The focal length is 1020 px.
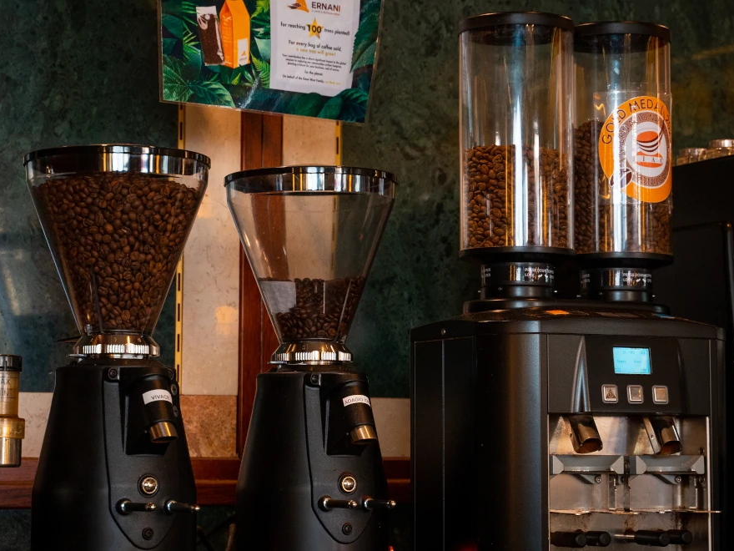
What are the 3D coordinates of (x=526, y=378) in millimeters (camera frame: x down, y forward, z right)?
(151, 1491, 234)

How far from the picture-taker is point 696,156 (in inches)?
83.4

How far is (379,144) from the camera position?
6.86 ft

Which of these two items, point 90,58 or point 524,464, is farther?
point 90,58

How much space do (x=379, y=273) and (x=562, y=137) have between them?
52 cm

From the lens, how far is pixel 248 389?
6.36 feet

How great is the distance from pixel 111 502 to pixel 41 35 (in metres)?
0.95

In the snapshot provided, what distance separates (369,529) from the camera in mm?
1489

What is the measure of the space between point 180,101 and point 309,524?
2.56 ft

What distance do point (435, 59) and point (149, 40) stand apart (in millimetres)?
597

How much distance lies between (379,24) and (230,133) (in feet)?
1.17

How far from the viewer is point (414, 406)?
175 centimetres

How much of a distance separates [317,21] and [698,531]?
1126mm

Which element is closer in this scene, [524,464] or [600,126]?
[524,464]

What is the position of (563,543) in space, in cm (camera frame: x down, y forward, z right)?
(39, 147, 28)

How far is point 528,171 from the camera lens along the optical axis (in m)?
1.68

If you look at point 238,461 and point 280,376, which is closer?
point 280,376

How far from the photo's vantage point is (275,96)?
1.89 metres

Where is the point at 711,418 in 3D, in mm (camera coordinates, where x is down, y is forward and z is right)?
(225, 1600, 544)

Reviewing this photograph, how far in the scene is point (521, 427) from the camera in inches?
58.6

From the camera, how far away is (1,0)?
187 centimetres
